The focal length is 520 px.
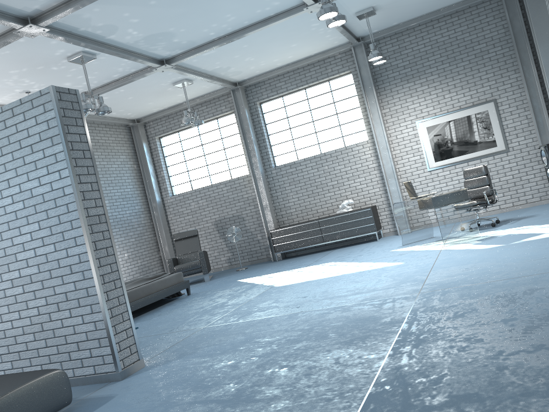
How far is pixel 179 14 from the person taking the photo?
23.3 feet

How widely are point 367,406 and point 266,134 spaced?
940cm

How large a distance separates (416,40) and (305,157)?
327 centimetres

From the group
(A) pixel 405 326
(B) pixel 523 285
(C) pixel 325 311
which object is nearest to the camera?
(A) pixel 405 326

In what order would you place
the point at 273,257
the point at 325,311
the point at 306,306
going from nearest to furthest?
the point at 325,311 < the point at 306,306 < the point at 273,257

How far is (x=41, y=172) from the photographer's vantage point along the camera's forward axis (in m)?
4.40

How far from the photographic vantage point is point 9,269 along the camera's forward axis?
464 cm

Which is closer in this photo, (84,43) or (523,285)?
(523,285)

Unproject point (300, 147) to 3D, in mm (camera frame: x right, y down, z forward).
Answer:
(572, -1286, 11390)

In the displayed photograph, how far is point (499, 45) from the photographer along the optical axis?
9552 millimetres

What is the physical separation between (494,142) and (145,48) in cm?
650

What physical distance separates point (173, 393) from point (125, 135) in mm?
9683

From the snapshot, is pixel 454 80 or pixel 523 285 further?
pixel 454 80

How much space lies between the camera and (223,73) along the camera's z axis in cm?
1042

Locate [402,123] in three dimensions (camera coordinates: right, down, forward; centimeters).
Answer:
(256, -164, 1033)

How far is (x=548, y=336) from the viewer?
2.91m

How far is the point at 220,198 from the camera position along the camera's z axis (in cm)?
1203

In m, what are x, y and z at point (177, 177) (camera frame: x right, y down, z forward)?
(-2.38, -0.69, 12.66)

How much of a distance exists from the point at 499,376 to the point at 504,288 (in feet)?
5.89

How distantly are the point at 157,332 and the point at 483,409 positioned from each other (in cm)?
447

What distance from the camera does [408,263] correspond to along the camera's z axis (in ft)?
21.7

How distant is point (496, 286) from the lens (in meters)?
4.30

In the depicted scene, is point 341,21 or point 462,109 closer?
point 341,21
